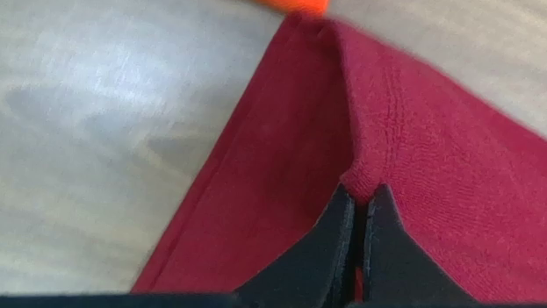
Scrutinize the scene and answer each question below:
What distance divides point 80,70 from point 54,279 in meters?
0.077

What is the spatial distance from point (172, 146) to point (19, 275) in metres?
0.069

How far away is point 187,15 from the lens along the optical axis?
0.229 meters

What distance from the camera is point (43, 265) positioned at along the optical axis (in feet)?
0.747

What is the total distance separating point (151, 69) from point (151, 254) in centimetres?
7.0

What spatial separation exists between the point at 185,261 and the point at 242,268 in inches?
0.85

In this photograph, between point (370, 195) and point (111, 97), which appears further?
point (111, 97)

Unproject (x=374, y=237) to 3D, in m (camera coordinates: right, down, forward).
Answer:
(0.018, 0.015, 0.102)

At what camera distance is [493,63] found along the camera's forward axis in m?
0.245

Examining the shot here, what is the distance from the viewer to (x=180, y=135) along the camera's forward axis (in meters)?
0.231

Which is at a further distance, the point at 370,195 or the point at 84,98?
the point at 84,98

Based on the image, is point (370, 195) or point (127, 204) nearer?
point (370, 195)

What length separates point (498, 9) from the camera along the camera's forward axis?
245mm

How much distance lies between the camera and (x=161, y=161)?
0.230 m

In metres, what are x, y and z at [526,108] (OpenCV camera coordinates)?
(0.117, -0.021, 0.249)

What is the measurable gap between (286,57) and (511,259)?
136 mm

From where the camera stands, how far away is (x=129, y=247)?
0.231m

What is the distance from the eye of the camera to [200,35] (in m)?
0.230

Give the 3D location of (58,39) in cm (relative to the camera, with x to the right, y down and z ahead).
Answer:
(-7.6, -4.2, 22.4)

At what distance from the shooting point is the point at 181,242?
231mm

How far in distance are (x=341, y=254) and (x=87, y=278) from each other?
0.157 m
